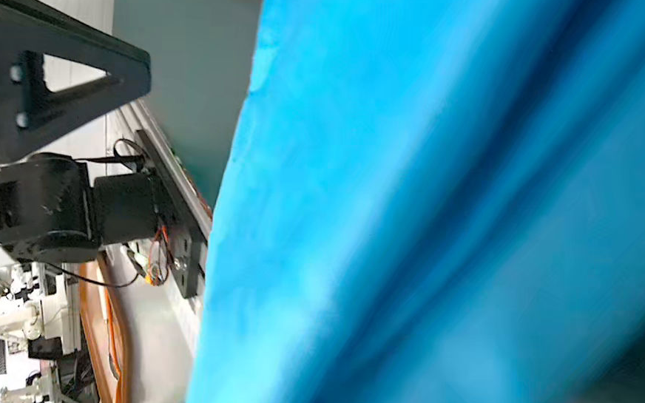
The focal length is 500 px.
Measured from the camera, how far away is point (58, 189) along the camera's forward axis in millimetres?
371

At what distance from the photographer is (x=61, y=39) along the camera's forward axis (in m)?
0.195

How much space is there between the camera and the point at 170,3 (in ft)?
1.235

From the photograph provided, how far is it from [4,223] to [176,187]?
0.141 m

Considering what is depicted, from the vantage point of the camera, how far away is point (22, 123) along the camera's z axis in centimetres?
19.4

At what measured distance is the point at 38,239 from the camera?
358 mm

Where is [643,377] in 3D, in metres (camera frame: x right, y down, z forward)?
(0.071, 0.037, 0.144)

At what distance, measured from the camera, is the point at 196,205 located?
1.195 feet

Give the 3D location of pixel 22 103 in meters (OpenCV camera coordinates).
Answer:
(-0.132, -0.040, 0.193)

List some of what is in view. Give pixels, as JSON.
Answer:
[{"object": "blue cloth", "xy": [513, 104]}]

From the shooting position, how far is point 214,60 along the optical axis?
1.030ft

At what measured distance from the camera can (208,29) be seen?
0.315m
